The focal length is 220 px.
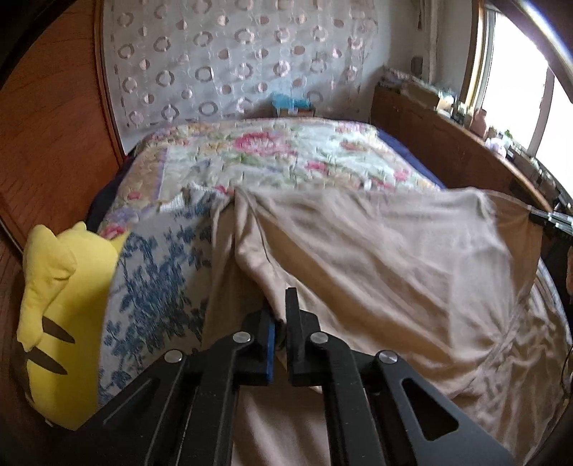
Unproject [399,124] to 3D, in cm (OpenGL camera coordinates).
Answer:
(99.1, 98.7, -148.0)

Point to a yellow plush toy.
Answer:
(61, 322)

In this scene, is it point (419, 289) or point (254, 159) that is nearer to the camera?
point (419, 289)

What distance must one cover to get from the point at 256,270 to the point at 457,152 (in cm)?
162.5

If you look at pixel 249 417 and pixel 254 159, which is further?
pixel 254 159

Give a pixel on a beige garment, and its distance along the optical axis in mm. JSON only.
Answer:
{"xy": [387, 251], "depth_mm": 178}

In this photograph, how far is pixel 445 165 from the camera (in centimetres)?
117.6

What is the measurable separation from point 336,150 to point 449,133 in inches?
39.74

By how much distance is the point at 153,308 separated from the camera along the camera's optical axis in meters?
0.139

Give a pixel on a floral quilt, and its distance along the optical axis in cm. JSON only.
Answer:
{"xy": [272, 151], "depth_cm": 80.3}

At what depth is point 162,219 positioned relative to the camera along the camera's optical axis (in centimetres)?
20.0

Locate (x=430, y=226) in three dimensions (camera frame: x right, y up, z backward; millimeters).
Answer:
(172, 18, -214)

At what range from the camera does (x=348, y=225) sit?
0.625 ft

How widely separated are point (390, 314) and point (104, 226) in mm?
612

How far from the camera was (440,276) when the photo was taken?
16.6cm

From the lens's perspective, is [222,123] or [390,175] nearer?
[390,175]

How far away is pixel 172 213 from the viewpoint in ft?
0.675

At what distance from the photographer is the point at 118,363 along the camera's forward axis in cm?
10.6

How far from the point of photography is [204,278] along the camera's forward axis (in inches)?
6.36

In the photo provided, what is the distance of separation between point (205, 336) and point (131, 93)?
1.916m
